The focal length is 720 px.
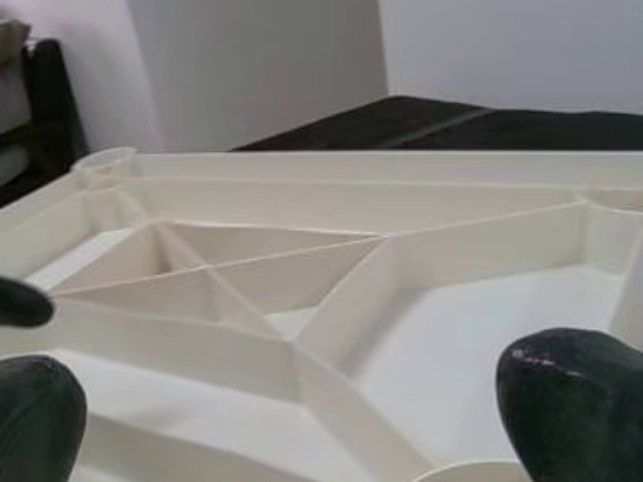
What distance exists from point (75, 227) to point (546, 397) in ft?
1.488

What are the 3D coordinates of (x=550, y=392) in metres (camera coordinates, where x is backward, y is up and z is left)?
(-0.090, -0.019, -0.028)

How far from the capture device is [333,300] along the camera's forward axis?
31.0cm

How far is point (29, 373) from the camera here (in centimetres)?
8.3

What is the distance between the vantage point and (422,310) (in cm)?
33.4

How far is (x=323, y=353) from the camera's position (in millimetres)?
295

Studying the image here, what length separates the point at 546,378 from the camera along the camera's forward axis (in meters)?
0.091

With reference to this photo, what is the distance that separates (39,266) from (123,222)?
71 mm

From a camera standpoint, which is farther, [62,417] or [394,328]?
[394,328]

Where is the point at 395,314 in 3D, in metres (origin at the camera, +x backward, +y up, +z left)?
(-0.331, -0.034, -0.034)

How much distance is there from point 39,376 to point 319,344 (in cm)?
21.7

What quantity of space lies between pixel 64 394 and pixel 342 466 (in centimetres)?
17.2

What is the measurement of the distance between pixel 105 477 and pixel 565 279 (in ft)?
0.728

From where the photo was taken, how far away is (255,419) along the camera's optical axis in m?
0.279

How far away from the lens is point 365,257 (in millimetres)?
346

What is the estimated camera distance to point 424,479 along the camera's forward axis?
8.31 inches

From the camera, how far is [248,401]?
29.0cm

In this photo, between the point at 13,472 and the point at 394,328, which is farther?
the point at 394,328

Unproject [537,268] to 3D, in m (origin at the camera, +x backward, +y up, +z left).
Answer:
(-0.352, -0.014, -0.101)

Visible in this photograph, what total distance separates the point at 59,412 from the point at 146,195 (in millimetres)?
439
